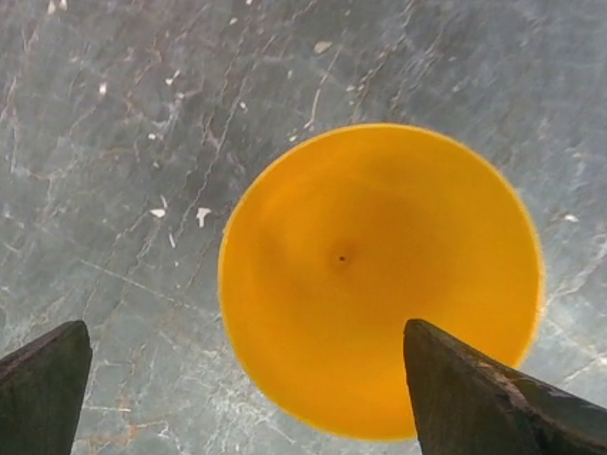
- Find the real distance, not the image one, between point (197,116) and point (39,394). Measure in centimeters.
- It comes to 22.2 cm.
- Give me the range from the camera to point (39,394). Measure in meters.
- Somewhere near 0.106 m.
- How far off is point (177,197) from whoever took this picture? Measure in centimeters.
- 30.8 cm or so.
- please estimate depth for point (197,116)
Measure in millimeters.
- It's 306 mm away.
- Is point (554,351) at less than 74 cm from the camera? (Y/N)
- Y
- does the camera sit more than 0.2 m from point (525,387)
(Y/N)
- N
